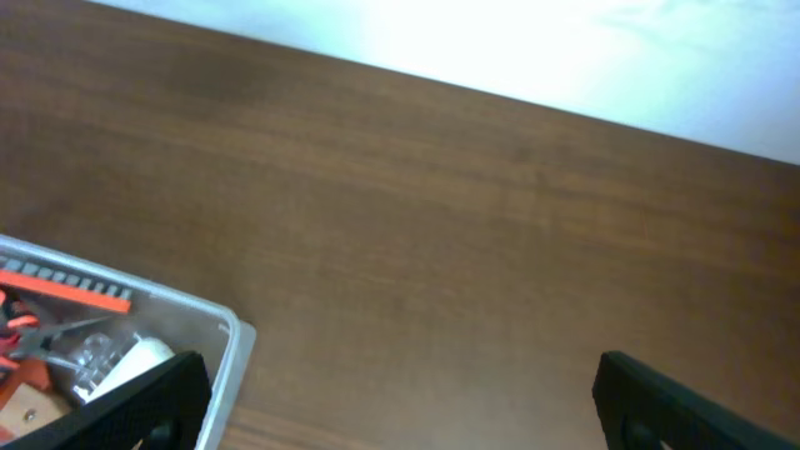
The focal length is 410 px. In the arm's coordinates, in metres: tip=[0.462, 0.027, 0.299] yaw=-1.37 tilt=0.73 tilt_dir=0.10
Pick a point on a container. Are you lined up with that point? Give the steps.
Container: pixel (195, 325)
Going straight down, the gripper lands at: (368, 353)
Offset right in the image ≈ -0.163 m
Offset up in the image ≈ 0.024 m
Image right, in the arm's axes = (cos(yaw), sin(yaw)) = (cos(-1.37), sin(-1.37)) = (0.199, -0.980)
Image up, in the arm's axes = (-sin(yaw), cos(yaw)) = (0.980, 0.199)
Move = offset right × image right + offset up × image up = -0.163 × (0.199, -0.980) + 0.024 × (0.980, 0.199) = (-0.009, 0.165) m
Target = tip + move = (0.462, 0.027) + (-0.009, 0.165) = (0.453, 0.192) m
Distance to move = √((-0.009)² + 0.165²) = 0.165 m
Lined up (within 0.02 m)? 0.165 ≥ 0.02, so no
